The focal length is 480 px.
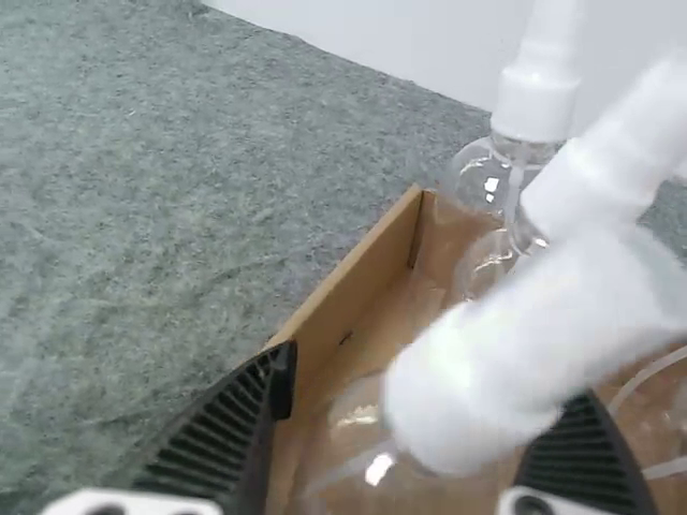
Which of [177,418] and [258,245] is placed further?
[258,245]

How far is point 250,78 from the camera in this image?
358mm

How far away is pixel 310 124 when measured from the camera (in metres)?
0.330

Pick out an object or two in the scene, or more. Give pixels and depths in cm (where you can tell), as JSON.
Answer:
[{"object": "box", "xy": [354, 268], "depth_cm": 18.6}, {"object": "bottle", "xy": [505, 354]}]

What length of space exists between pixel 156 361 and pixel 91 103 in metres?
0.205

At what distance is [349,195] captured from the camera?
287 mm

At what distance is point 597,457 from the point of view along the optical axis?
0.290ft

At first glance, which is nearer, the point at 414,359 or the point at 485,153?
the point at 414,359

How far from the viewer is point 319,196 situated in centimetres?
28.3

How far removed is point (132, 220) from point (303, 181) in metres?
0.096

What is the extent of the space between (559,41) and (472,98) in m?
0.245

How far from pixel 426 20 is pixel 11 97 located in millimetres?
285

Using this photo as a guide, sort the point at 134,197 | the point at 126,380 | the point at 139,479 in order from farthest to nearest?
the point at 134,197
the point at 126,380
the point at 139,479

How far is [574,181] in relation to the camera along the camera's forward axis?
94 mm

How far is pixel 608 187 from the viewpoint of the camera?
0.090m

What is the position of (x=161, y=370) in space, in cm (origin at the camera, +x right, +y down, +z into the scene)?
(-8.0, 4.7, 20.2)

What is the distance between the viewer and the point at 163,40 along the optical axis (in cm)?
38.3

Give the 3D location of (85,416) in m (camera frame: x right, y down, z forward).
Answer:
(-0.103, 0.061, 0.187)
